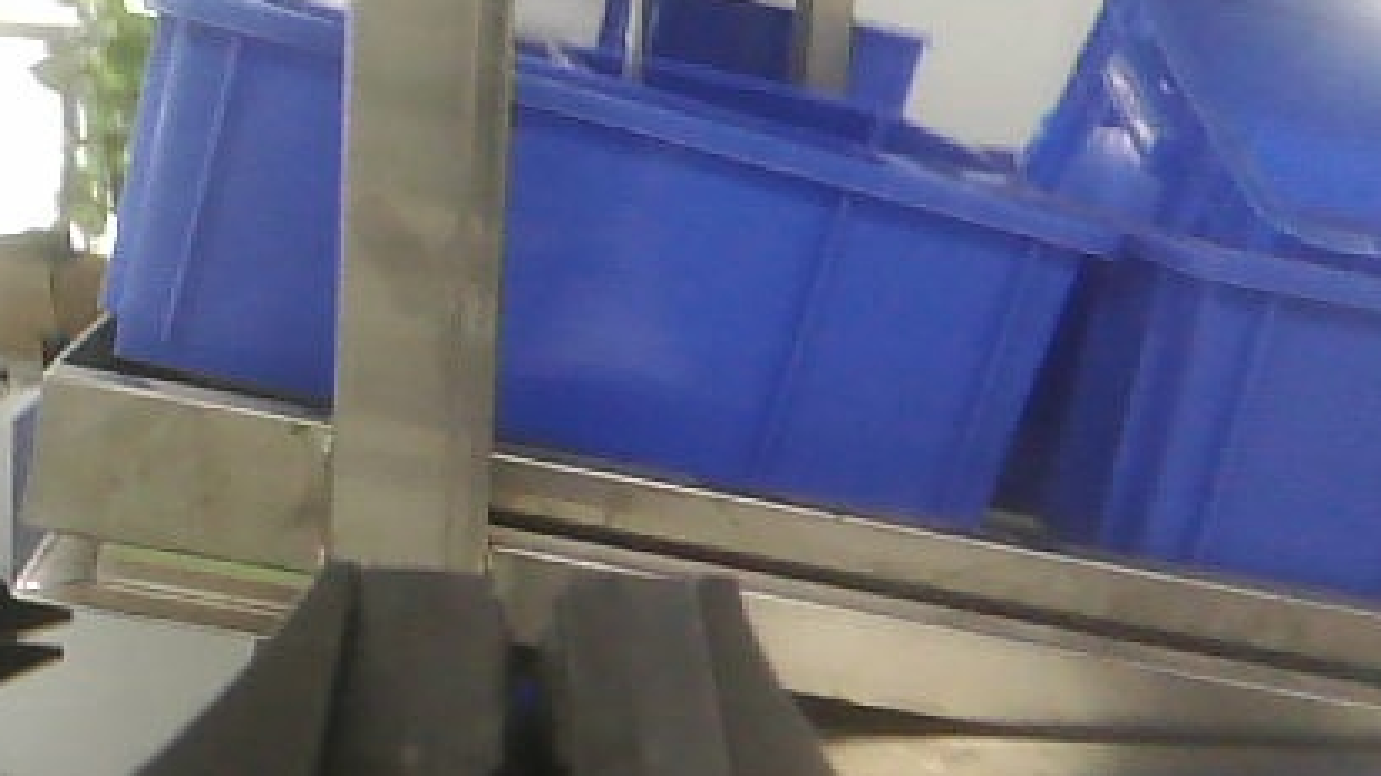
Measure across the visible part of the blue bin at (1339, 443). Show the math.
True span ≈ 14.5 cm
Endpoints: (1314, 582), (1370, 276)
Span in the image = √((1370 − 1314)² + (582 − 276)²) = 311 px
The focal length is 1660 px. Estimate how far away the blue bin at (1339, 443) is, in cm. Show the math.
Depth = focal length × true span ÷ span in the image = 1660 × 14.5 ÷ 311 = 77.4 cm
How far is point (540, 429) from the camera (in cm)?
78.5
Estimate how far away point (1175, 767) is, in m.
0.69
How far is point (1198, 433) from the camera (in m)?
0.76
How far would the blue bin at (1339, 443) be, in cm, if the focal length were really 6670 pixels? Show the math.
Depth = focal length × true span ÷ span in the image = 6670 × 14.5 ÷ 311 = 311.0 cm
